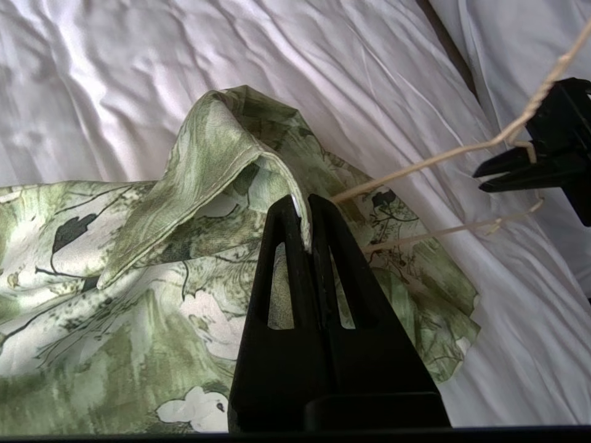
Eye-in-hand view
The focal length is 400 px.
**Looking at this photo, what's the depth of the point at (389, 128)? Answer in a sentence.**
From where the picture was taken, the point at (389, 128) is about 53cm away.

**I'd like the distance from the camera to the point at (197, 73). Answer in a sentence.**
Along the camera's viewing axis, the point at (197, 73) is 41cm out.

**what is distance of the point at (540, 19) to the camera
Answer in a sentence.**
The distance between the lens and the point at (540, 19) is 98cm.

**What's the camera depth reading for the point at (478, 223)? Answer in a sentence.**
The distance from the camera to the point at (478, 223) is 51cm.

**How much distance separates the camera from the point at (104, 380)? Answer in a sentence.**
The estimated depth of the point at (104, 380) from the camera is 23cm.

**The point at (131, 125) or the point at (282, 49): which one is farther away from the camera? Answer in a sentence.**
Between the point at (282, 49) and the point at (131, 125), the one that lies farther from the camera is the point at (282, 49).

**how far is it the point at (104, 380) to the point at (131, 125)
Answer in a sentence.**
The distance separating the point at (104, 380) and the point at (131, 125) is roughly 23cm.

